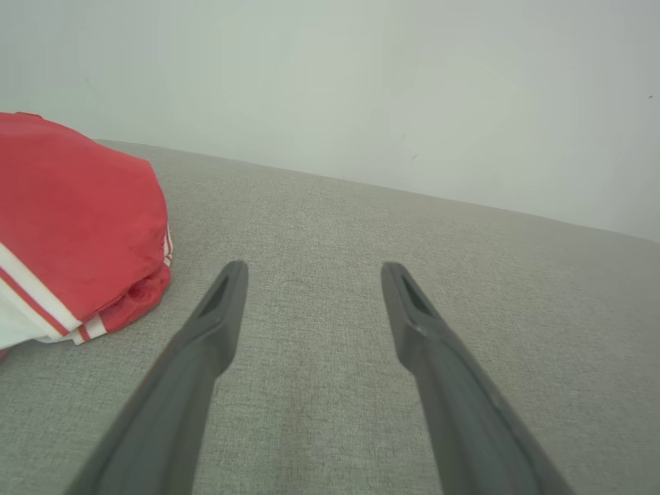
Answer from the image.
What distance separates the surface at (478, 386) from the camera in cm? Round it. 7 cm.
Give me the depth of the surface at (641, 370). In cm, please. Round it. Close to 27 cm.
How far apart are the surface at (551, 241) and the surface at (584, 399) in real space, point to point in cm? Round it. Around 25 cm, point to point.
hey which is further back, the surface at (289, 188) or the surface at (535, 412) I think the surface at (289, 188).
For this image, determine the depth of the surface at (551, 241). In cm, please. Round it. I'd say 43 cm.
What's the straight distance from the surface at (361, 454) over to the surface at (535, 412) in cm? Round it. I get 13 cm.
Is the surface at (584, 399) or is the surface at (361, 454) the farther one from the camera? I think the surface at (584, 399).
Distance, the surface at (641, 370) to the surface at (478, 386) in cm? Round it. They're about 31 cm apart.
